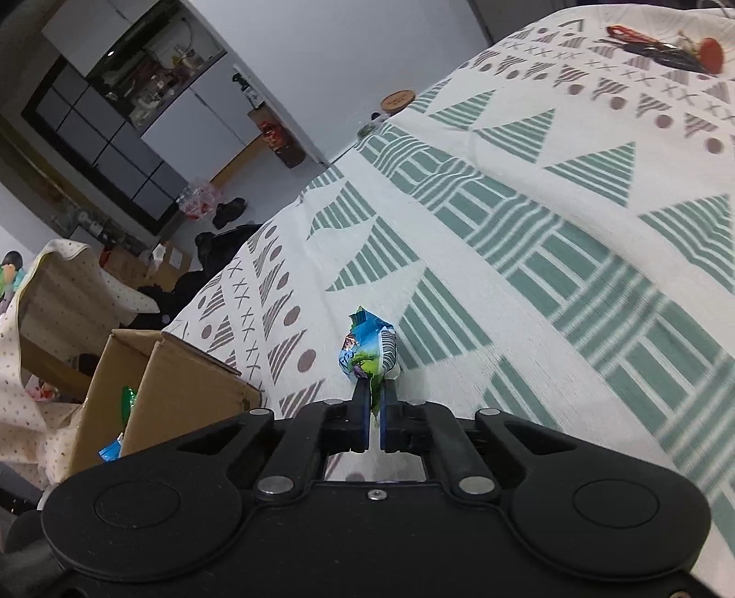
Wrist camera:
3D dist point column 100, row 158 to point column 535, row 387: 327.4 cm
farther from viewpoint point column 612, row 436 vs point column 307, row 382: point column 307, row 382
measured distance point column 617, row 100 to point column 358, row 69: 115.2 cm
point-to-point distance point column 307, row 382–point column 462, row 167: 20.1 cm
